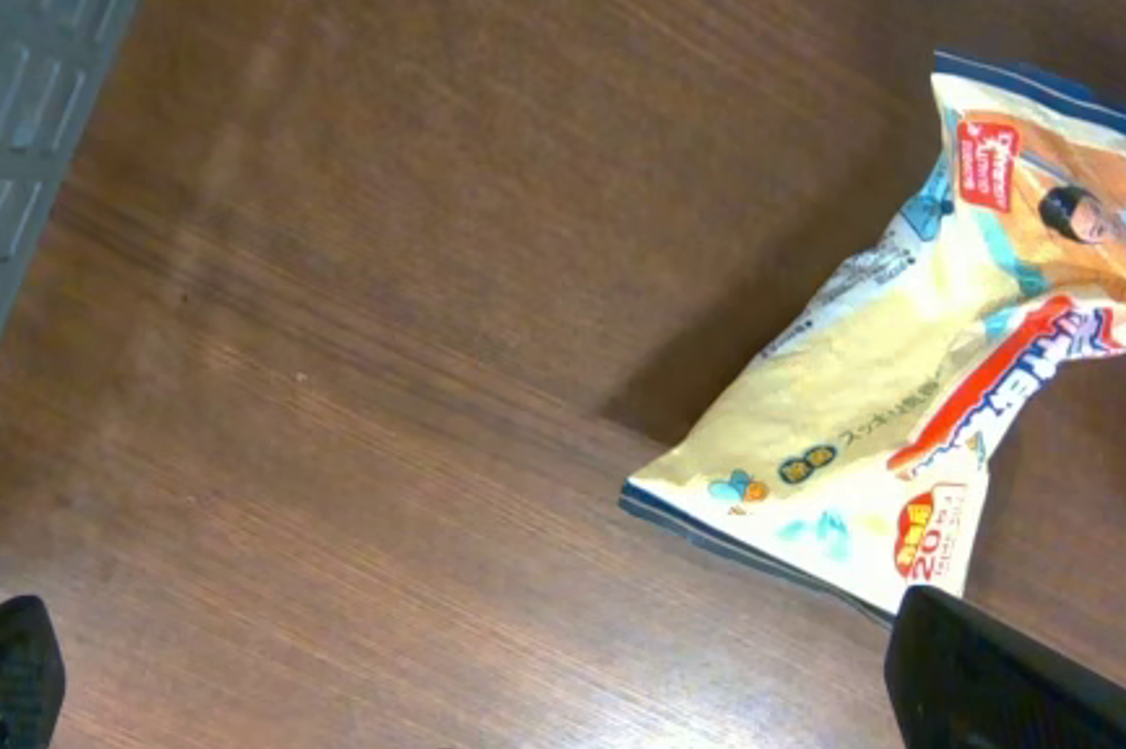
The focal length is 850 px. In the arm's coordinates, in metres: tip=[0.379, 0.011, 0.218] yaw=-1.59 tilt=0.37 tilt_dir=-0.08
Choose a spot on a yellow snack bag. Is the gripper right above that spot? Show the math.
Yellow snack bag: pixel (1077, 235)
Where the gripper would land: (462, 377)
Offset right in the image ≈ 0.171 m
Offset up in the image ≈ 0.052 m
Image right, in the arm's axes = (cos(yaw), sin(yaw)) = (cos(-1.59), sin(-1.59)) = (-0.019, -1.000)
Image up, in the arm's axes = (-sin(yaw), cos(yaw)) = (1.000, -0.019)
Move = offset right × image right + offset up × image up = 0.171 × (-0.019, -1.000) + 0.052 × (1.000, -0.019) = (0.049, -0.172) m
Target = tip + move = (0.379, 0.011) + (0.049, -0.172) = (0.428, -0.161) m
Distance to move = √(0.049² + (-0.172)²) = 0.179 m
Lined up (within 0.02 m)? 0.179 ≥ 0.02, so no
